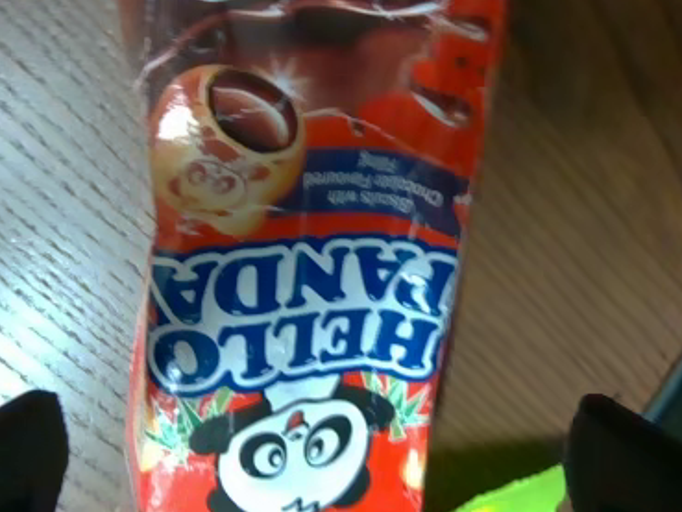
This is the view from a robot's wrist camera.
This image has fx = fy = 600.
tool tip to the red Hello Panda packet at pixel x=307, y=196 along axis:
19 millimeters
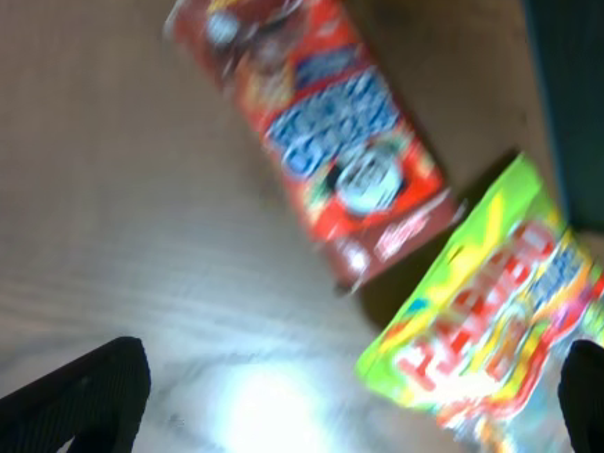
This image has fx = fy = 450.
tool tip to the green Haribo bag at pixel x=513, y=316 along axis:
113 millimeters
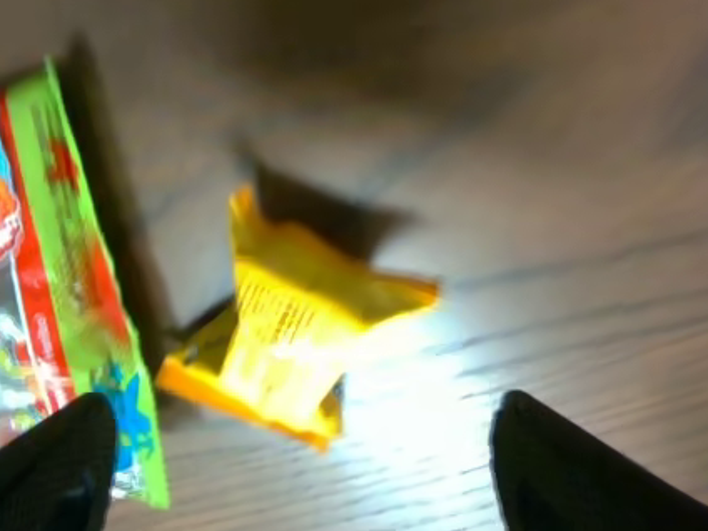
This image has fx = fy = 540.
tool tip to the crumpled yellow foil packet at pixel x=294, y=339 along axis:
51 millimeters
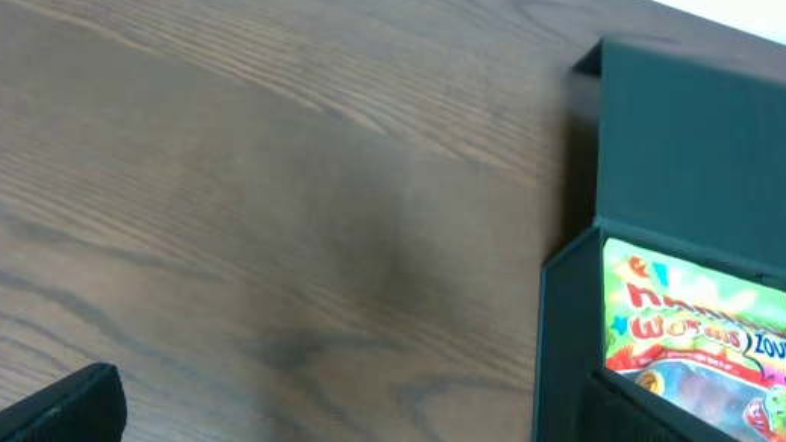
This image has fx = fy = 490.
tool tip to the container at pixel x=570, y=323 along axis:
205 millimeters
